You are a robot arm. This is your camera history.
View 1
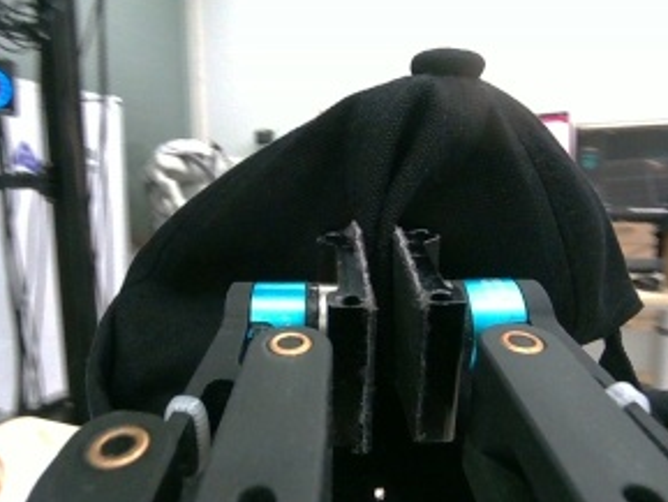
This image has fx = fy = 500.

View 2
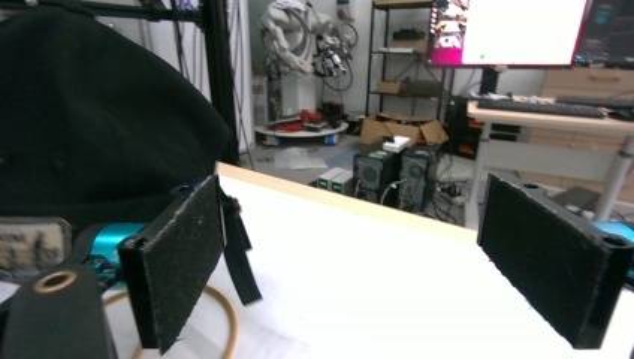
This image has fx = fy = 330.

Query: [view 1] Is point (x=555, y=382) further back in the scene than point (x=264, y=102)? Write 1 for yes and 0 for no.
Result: 0
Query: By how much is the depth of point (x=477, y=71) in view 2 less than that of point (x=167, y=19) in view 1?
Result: 0.63 metres
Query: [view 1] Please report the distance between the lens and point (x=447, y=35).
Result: 3.07 metres
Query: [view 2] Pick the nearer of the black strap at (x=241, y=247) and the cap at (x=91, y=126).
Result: the cap
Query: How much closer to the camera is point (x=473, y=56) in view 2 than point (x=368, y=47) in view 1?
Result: 1.75 metres
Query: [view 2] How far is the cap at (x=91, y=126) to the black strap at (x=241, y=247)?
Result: 0.13 metres
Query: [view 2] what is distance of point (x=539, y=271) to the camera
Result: 0.08 metres
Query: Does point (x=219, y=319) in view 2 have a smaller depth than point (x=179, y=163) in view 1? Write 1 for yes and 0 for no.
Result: 1
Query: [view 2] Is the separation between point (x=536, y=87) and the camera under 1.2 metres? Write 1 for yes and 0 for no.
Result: 0
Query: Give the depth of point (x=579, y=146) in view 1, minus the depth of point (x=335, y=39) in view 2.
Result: -1.41 metres
